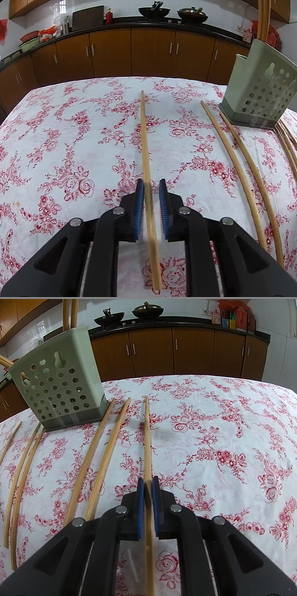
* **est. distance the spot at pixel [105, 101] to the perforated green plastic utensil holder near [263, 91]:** 0.253 metres
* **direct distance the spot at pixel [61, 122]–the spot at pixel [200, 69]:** 1.371 metres
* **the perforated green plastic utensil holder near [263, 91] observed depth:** 0.144 metres
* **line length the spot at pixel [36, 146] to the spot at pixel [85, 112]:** 0.092 metres
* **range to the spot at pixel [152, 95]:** 0.230 metres
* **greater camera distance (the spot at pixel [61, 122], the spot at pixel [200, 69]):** the spot at pixel [200, 69]
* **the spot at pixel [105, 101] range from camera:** 0.217 metres
